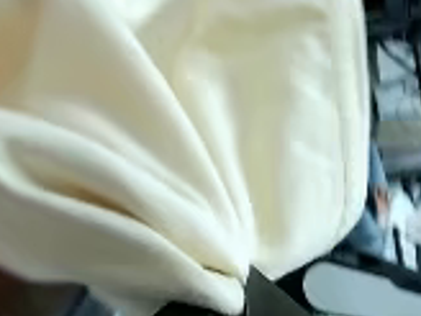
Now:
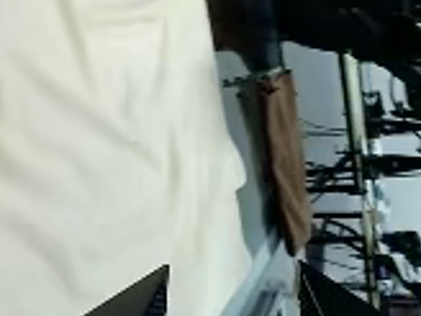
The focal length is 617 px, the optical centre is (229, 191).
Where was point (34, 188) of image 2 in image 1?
out of view
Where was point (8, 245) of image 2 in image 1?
out of view
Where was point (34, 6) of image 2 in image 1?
out of view
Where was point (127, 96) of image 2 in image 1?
out of view
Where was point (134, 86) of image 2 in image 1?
out of view
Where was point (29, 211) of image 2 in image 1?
out of view
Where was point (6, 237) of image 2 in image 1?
out of view
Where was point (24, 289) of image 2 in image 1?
out of view
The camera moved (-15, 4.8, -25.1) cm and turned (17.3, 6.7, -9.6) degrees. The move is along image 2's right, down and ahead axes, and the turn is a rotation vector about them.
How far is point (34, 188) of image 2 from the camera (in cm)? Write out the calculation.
Same point in image 1: out of view, so can't triangulate
Estimated depth ≈ 42.5 cm
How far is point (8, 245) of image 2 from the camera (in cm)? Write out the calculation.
Same point in image 1: out of view, so can't triangulate
Estimated depth ≈ 39.6 cm
